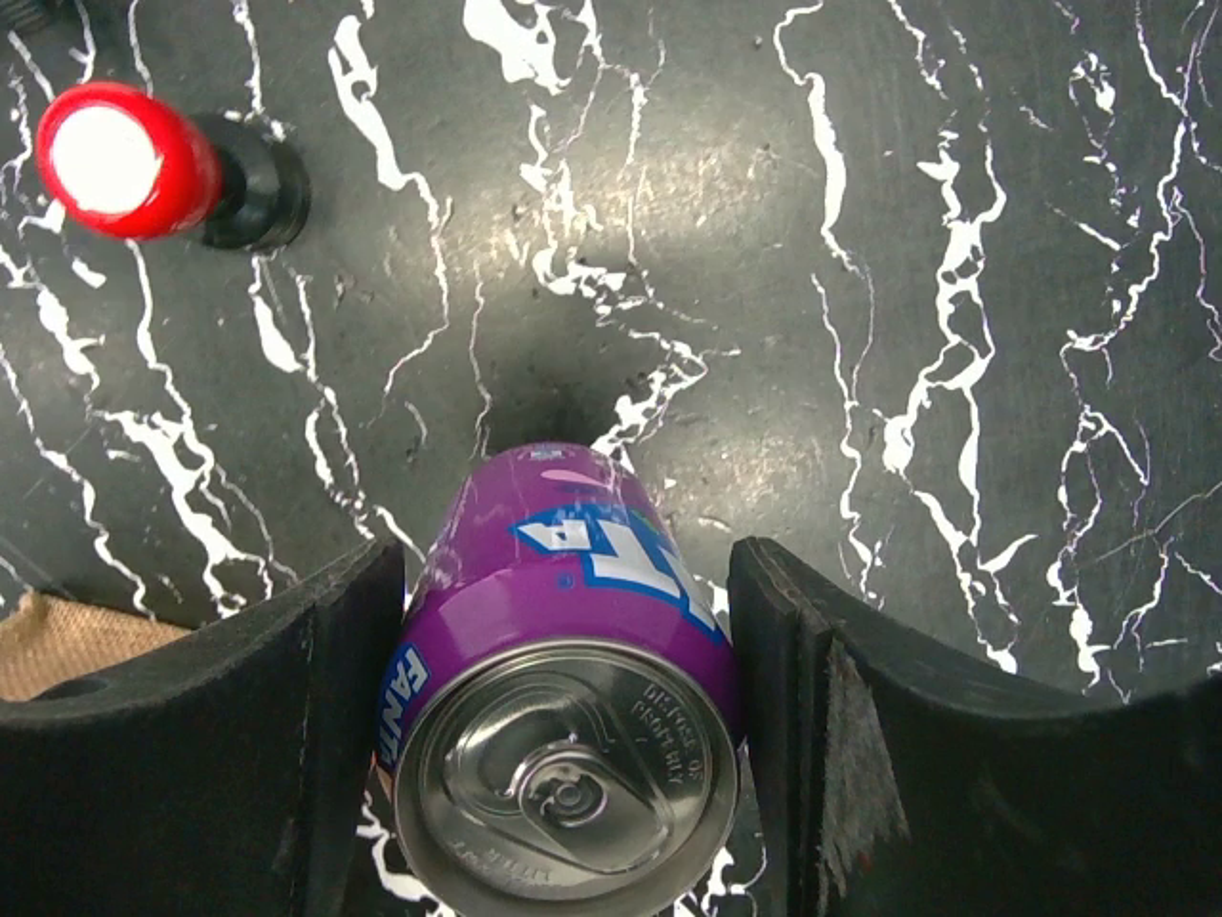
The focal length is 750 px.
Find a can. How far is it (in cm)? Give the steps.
Pixel: (562, 721)
Opposite edges: (384, 680), (736, 680)
Size in pixels = 736 − 384 = 352 px
Real size ≈ 5.6 cm
Depth = focal length × real size ÷ size in pixels = 750 × 5.6 ÷ 352 = 11.9 cm
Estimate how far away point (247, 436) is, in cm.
26.6
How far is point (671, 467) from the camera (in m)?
0.274
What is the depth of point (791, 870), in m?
0.104
